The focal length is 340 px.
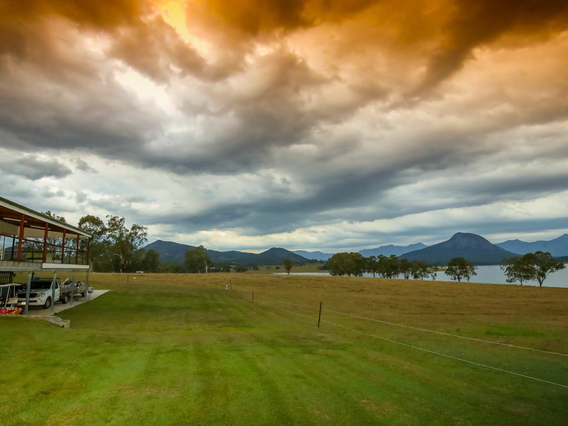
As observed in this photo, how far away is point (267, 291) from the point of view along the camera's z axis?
48.9 meters

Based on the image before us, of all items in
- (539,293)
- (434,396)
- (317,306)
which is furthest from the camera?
(539,293)

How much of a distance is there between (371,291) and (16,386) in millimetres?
51542

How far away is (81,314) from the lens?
21.7m

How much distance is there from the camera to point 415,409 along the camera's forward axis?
8229mm

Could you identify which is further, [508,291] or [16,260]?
[508,291]

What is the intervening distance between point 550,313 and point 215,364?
110ft

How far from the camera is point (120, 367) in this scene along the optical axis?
9.47m

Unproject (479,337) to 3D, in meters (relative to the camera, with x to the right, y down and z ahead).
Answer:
(10.72, 6.88, 19.53)

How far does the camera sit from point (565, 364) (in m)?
13.8

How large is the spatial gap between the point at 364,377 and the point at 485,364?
19.4 ft

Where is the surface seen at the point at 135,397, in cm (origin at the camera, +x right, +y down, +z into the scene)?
(-333, 412, 748)

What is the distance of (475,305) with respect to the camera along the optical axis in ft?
124

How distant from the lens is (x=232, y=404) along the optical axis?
300 inches

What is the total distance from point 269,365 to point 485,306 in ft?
112

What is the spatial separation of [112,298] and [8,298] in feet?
32.6

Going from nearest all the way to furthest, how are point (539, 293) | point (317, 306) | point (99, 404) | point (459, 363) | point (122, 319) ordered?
1. point (99, 404)
2. point (459, 363)
3. point (122, 319)
4. point (317, 306)
5. point (539, 293)

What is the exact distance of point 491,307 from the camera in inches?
1406

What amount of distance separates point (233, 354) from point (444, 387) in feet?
21.8

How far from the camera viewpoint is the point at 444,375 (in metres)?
11.4

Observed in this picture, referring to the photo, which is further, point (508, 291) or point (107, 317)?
point (508, 291)

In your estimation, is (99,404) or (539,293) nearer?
(99,404)

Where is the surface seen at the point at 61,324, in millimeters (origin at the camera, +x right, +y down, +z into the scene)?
(-10308, 5182, 15354)
